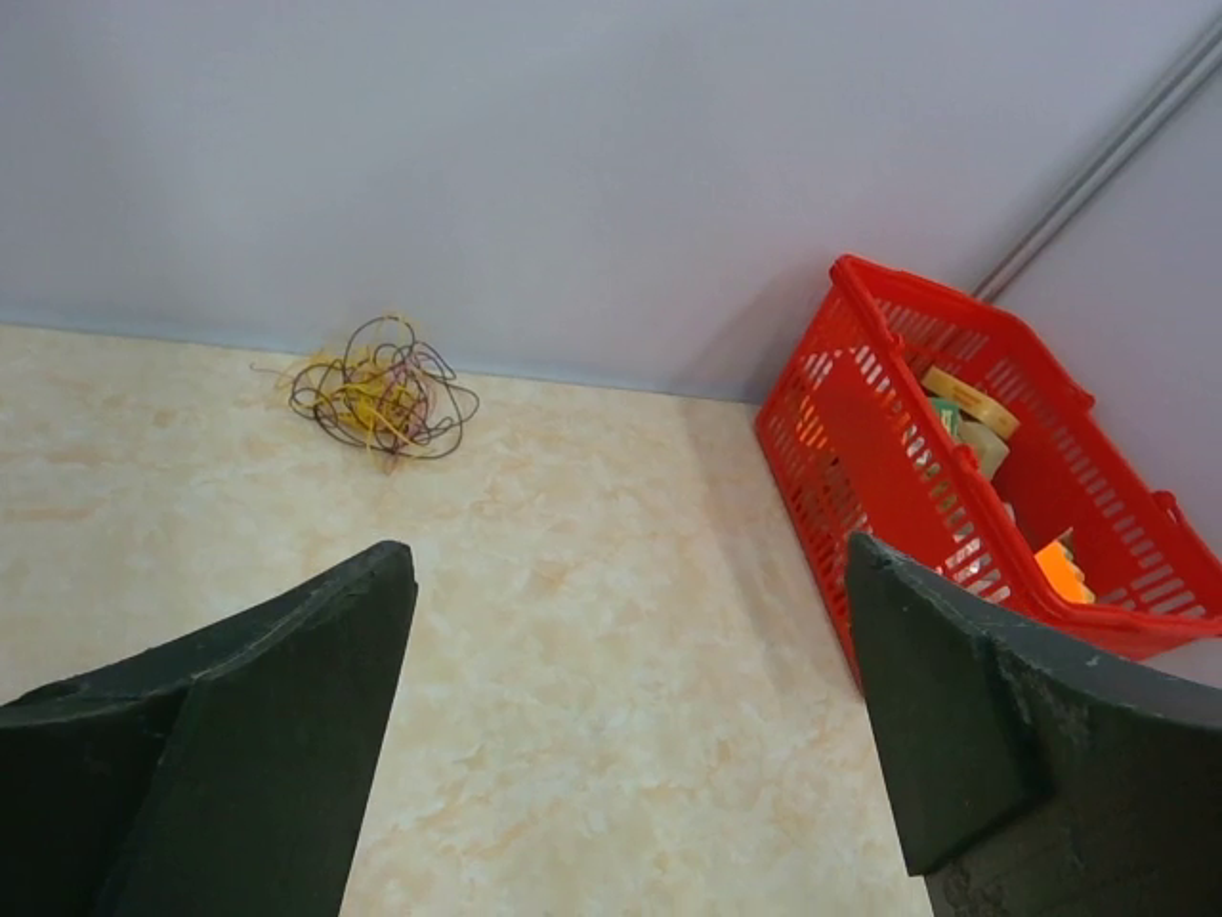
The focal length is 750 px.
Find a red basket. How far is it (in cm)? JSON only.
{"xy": [860, 449], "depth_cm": 75.5}
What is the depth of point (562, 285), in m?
0.75
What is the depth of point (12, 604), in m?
0.46
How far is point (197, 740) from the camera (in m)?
0.07
